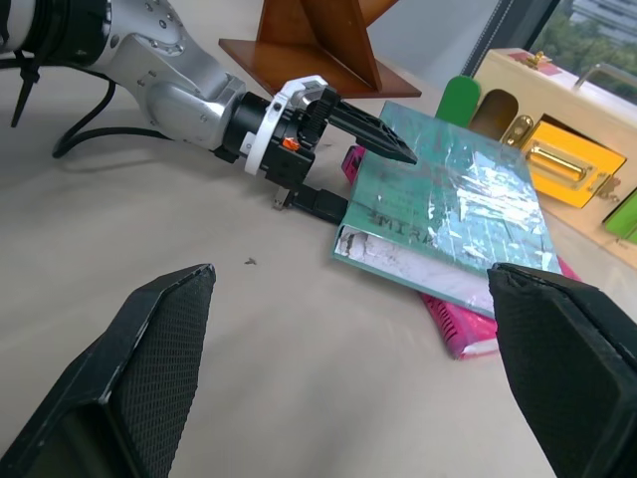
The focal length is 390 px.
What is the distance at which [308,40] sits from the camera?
593 millimetres

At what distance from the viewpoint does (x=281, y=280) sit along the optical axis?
0.266 m

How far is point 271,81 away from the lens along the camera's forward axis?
473mm

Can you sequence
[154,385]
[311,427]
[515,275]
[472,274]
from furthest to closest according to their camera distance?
1. [472,274]
2. [311,427]
3. [515,275]
4. [154,385]

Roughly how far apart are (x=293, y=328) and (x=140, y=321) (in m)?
0.177

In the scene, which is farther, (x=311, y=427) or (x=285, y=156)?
(x=285, y=156)

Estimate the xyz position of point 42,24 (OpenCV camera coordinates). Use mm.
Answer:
(-145, -114, 208)

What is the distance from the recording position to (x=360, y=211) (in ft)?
0.901

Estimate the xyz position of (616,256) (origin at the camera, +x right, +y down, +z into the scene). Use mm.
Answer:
(327, 20, 416)

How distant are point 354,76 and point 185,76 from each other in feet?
1.190

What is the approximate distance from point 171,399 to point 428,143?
34.0cm

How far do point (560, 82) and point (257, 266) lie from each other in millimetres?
394

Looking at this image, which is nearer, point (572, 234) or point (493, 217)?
point (493, 217)

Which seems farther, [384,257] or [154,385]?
[384,257]

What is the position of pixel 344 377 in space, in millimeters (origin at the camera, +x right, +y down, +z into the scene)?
(18, 80, 224)

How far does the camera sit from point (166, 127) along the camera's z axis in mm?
277

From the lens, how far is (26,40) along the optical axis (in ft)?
0.695

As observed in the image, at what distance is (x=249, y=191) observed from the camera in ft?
1.069

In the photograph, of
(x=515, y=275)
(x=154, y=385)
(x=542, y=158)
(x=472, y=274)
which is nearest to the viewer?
(x=154, y=385)

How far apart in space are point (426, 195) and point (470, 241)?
51mm

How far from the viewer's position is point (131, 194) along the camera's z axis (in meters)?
0.285

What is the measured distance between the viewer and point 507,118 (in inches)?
17.99
